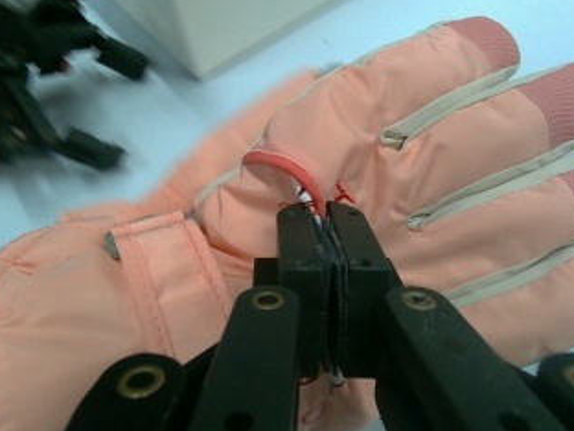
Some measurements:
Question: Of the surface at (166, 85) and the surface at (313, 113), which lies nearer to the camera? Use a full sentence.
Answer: Between the surface at (166, 85) and the surface at (313, 113), the lens is nearest to the surface at (313, 113).

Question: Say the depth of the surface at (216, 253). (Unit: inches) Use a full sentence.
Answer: The z-distance from the camera to the surface at (216, 253) is 5.0 inches.

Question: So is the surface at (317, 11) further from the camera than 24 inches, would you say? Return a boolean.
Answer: false

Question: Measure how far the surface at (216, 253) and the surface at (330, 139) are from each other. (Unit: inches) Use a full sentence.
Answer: The distance from the surface at (216, 253) to the surface at (330, 139) is 2.0 inches.

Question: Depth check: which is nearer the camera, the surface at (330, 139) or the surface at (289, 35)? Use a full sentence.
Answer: Out of the surface at (330, 139) and the surface at (289, 35), closest to the camera is the surface at (330, 139).

